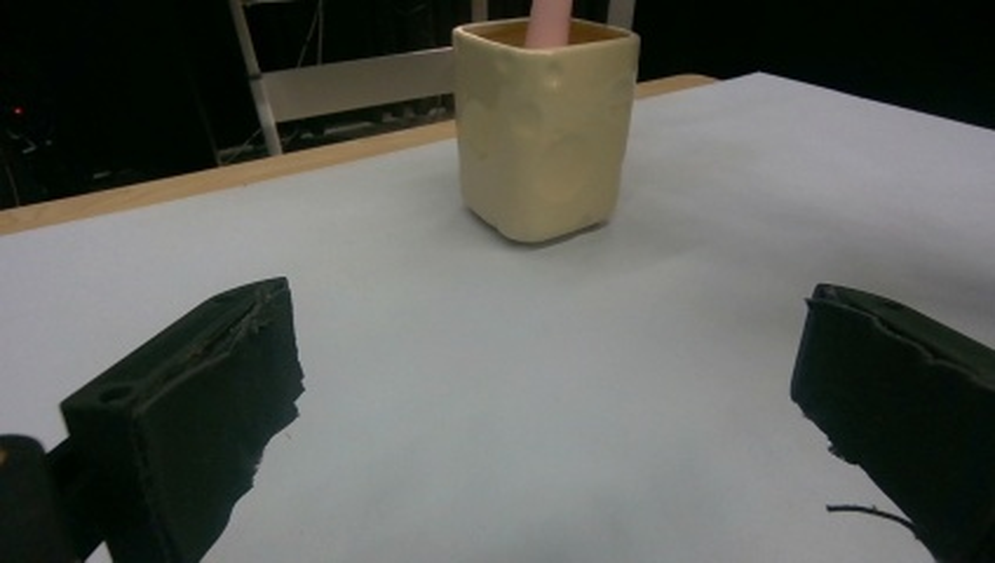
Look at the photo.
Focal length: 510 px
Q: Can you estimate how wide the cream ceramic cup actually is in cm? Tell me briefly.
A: The cream ceramic cup is roughly 9.7 cm across.
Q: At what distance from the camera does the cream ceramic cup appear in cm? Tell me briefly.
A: The cream ceramic cup has a depth from the camera of 26.0 cm.
